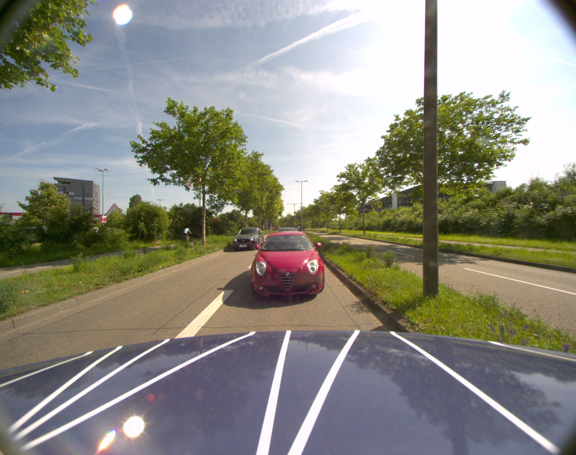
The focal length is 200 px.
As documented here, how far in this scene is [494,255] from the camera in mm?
9856

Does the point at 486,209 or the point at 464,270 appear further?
the point at 486,209

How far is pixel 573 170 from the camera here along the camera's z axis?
20910mm

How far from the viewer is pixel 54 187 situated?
18.4 meters

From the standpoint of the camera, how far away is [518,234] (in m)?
19.5

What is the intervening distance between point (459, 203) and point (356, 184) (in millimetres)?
18897

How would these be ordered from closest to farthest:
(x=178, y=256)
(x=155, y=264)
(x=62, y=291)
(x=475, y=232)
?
(x=62, y=291) → (x=155, y=264) → (x=178, y=256) → (x=475, y=232)

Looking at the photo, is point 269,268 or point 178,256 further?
point 178,256

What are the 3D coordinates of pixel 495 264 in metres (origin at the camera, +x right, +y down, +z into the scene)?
(9.30, 1.54, 9.10)

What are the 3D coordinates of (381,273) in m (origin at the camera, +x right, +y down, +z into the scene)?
(2.79, 1.32, 6.14)

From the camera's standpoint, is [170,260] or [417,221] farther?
[417,221]

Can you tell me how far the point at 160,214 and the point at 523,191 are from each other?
4211 cm

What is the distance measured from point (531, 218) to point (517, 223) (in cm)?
120

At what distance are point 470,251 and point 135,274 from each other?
15.9m

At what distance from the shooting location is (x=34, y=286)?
5276mm

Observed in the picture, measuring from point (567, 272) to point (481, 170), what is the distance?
7.91 m

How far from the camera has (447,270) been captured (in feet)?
26.1

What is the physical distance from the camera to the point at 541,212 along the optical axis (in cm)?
1934

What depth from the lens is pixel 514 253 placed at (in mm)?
10899

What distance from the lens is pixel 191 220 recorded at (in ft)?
89.4

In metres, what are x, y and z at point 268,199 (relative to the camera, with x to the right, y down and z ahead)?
(-4.10, -5.84, 39.48)

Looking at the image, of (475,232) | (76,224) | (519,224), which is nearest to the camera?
(76,224)

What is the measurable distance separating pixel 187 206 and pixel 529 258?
1273 inches
